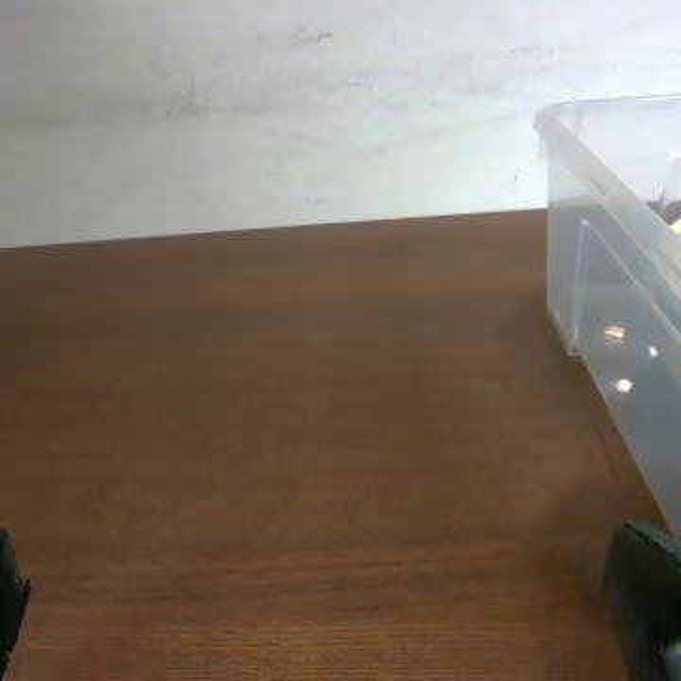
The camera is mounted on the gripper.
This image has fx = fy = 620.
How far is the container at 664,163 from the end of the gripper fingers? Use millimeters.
Roughly 409 mm.
